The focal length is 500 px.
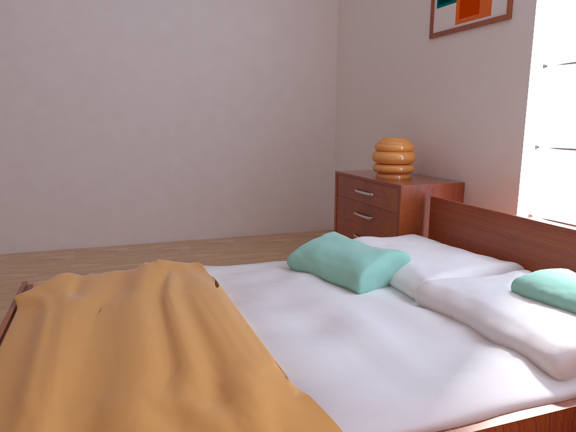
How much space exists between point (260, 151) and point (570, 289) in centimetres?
291

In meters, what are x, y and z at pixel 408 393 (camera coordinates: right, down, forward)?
(0.29, 0.43, 1.20)

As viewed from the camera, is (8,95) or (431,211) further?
(8,95)

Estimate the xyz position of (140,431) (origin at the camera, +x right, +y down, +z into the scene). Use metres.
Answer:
(-0.29, 0.42, 0.98)

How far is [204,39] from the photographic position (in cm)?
380

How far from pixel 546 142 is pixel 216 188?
244 cm

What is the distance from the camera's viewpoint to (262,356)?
1.31 meters

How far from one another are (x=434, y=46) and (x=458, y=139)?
601mm

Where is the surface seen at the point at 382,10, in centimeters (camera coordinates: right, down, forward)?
(66, -143, 348)

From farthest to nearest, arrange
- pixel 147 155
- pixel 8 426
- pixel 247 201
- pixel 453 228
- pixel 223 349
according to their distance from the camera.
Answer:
1. pixel 247 201
2. pixel 147 155
3. pixel 453 228
4. pixel 223 349
5. pixel 8 426

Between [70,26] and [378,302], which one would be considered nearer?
[378,302]

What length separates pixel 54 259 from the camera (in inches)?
136

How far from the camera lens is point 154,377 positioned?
47.5 inches

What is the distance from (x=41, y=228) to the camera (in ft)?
11.9

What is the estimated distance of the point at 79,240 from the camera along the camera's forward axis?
3.74 m

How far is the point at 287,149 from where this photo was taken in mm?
4178

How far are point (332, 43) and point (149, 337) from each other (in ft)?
11.0

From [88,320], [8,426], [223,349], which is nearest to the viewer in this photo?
[8,426]

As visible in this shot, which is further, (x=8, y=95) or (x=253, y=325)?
(x=8, y=95)

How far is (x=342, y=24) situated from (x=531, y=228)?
2645mm

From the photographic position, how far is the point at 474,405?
1150mm

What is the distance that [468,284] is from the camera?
5.65 feet

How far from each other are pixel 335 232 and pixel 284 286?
461mm
